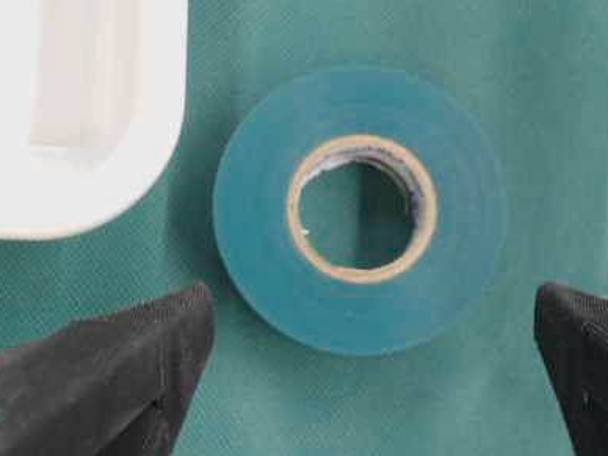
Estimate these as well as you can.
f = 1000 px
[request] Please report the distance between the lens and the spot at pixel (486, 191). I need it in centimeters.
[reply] Looking through the camera, the spot at pixel (486, 191) is about 24.9 cm away.
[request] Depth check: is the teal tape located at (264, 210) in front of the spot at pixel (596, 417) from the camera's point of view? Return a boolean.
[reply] false
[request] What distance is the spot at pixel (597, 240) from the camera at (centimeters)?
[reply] Along the camera's viewing axis, the spot at pixel (597, 240) is 26.7 cm out.
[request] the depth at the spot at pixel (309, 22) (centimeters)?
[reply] The camera is separated from the spot at pixel (309, 22) by 27.0 cm.
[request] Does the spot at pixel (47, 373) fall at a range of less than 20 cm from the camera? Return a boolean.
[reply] true
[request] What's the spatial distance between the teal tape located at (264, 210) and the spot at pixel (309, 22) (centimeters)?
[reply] The distance of the teal tape located at (264, 210) from the spot at pixel (309, 22) is about 5.8 cm.
